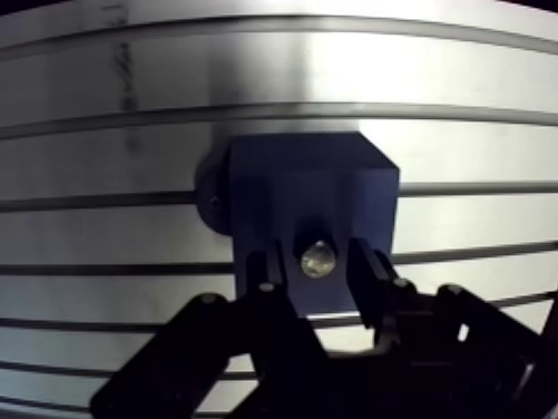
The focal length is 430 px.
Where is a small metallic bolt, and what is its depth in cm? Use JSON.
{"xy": [320, 257], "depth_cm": 18.2}
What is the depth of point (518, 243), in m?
0.271
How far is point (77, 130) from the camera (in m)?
0.240
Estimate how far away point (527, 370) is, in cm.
9.2
